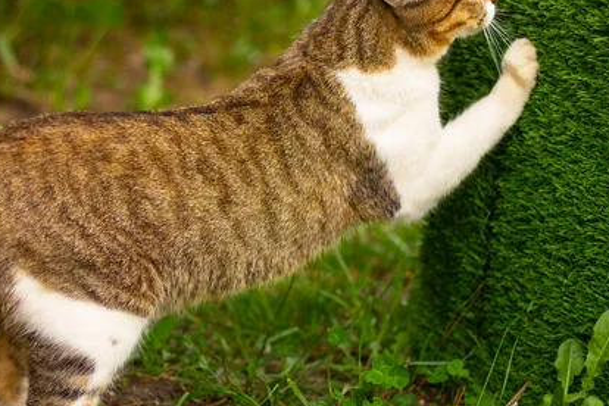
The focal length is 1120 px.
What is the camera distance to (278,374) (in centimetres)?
379

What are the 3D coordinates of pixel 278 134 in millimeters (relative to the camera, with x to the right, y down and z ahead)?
(-78, -206, 3385)

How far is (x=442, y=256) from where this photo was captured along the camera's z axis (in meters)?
3.84

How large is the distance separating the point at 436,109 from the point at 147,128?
86 cm

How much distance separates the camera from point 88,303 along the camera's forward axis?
3074 mm

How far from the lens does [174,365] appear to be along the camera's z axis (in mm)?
3919

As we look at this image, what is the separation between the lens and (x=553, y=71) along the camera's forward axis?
3210 mm

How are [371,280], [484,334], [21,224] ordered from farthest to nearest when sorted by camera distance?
[371,280] > [484,334] > [21,224]

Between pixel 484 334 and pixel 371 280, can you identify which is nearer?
pixel 484 334

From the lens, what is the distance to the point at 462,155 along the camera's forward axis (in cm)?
332

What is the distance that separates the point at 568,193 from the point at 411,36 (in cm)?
66

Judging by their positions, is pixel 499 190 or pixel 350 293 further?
pixel 350 293

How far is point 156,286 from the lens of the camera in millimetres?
3202

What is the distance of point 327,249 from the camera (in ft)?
11.5

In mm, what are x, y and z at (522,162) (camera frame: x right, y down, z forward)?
(645, -120, 3345)

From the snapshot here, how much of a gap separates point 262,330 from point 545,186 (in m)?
1.29

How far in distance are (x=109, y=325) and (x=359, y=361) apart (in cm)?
96

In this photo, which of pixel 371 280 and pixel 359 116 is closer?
pixel 359 116

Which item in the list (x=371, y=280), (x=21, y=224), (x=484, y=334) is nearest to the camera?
(x=21, y=224)

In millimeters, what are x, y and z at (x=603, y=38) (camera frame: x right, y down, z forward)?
(794, -436, 3010)

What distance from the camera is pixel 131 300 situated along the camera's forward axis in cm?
315

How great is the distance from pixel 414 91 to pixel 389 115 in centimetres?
10

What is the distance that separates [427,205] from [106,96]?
3.17 meters
